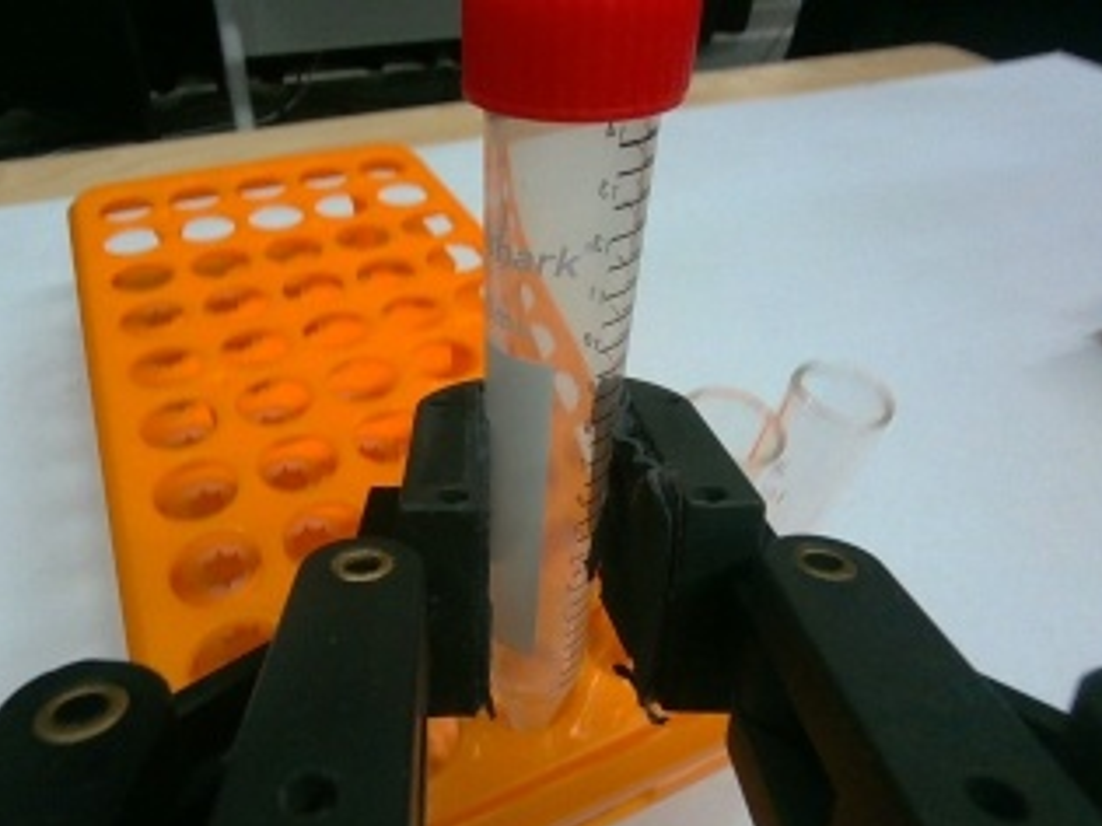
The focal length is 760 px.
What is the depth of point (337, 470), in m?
0.174
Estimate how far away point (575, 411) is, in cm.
7.9
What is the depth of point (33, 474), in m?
0.232
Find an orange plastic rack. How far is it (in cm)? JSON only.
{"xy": [278, 271], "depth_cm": 23.2}
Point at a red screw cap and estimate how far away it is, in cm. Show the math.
Location: (564, 61)
Edges: (463, 61), (690, 61)
Size in pixels = 690 - 463 = 227 px
True size ~ 1.9 cm
Depth = focal length * true size / size in pixels = 760 * 1.9 / 227 = 6.4 cm
